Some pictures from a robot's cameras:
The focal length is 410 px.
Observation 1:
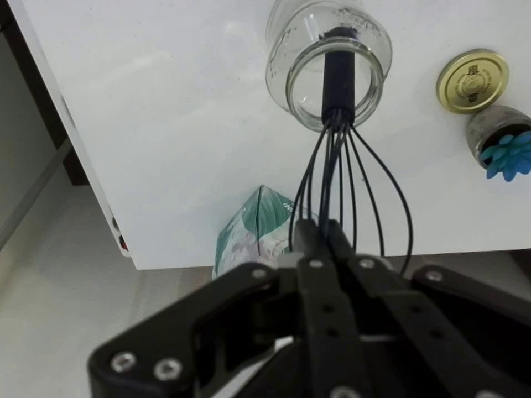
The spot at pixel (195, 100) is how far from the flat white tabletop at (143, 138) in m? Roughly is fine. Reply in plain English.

About 0.09 meters.

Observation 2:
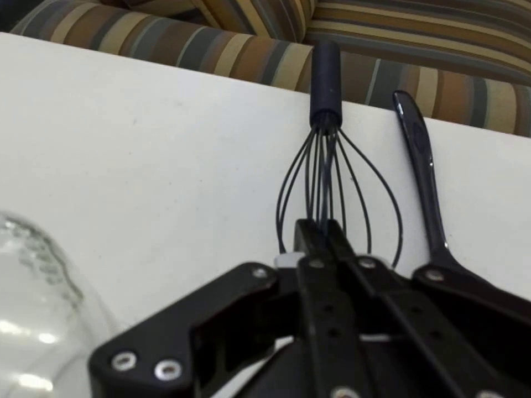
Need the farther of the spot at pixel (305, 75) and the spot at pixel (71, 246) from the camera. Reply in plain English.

I think the spot at pixel (305, 75).

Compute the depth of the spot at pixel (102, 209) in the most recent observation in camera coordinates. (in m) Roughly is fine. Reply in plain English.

0.28 meters, roughly.

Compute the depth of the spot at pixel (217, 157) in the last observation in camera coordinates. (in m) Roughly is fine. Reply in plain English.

Its depth is about 0.30 meters.

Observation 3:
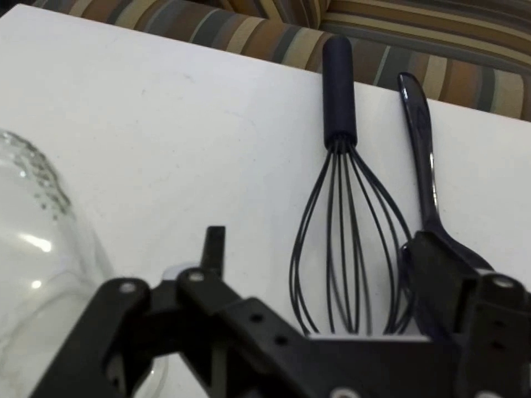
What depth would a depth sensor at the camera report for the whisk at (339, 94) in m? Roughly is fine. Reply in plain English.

The whisk at (339, 94) sits about 0.31 meters away.

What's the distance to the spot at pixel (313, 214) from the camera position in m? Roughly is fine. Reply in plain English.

Depth: 0.26 meters.

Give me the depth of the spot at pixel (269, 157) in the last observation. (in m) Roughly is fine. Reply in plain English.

That's 0.29 meters.

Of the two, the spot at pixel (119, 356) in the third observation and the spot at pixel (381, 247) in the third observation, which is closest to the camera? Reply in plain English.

That would be the spot at pixel (119, 356) in the third observation.

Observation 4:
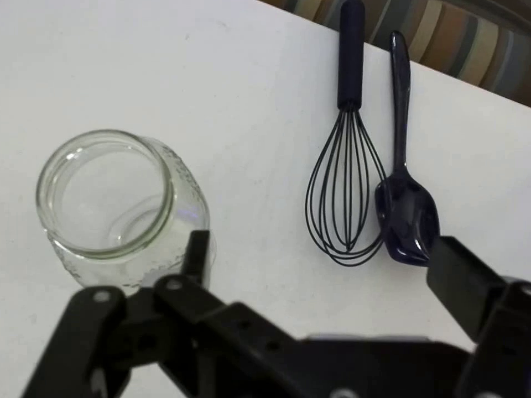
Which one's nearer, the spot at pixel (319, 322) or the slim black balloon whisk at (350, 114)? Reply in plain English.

The spot at pixel (319, 322) is in front.

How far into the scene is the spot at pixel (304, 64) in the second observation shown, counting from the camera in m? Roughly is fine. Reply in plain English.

Somewhere near 0.43 meters.

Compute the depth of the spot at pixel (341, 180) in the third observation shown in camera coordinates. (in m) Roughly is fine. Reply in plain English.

About 0.28 meters.

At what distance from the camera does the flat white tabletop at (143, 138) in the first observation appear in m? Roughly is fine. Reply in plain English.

It's roughly 0.48 meters from the lens.

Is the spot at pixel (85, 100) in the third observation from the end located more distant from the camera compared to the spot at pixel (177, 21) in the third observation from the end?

No.

